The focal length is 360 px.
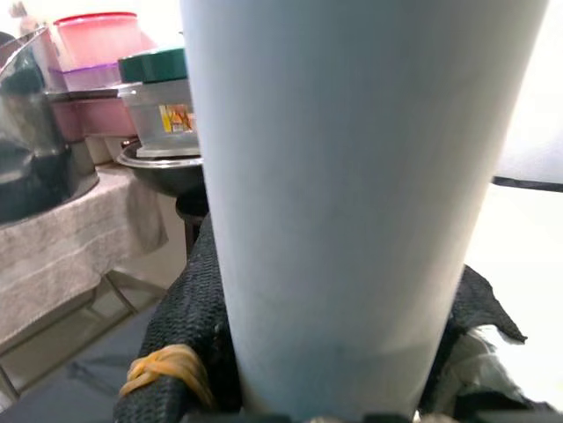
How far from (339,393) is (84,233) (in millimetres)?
864

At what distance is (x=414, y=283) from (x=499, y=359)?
25 mm

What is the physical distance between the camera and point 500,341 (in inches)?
2.49

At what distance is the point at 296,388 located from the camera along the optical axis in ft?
0.20

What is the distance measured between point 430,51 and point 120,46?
3.092 feet

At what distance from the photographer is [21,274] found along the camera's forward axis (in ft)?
2.32

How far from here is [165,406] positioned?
0.06 metres

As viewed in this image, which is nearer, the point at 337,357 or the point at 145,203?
the point at 337,357

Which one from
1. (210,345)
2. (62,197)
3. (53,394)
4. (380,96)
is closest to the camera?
(380,96)

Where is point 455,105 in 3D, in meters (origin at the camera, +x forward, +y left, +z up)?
(0.041, -0.020, 0.012)

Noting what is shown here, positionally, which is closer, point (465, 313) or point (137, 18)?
point (465, 313)

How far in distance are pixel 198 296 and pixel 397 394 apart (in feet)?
0.13

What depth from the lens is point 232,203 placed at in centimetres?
5.4

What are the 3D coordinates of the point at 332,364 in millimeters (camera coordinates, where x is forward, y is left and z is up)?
(61, -9, -27)

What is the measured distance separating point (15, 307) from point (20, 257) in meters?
0.10

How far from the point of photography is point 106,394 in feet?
0.92

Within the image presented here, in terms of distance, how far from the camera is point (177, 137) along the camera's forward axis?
696 millimetres

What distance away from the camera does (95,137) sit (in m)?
0.85

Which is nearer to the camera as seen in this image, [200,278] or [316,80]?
[316,80]

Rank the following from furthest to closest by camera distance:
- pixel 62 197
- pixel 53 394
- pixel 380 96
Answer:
pixel 62 197 → pixel 53 394 → pixel 380 96

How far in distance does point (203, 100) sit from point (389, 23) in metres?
0.03

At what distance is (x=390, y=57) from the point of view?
0.04 meters

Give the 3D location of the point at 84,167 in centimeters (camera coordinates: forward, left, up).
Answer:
(83.3, 46.5, 9.0)
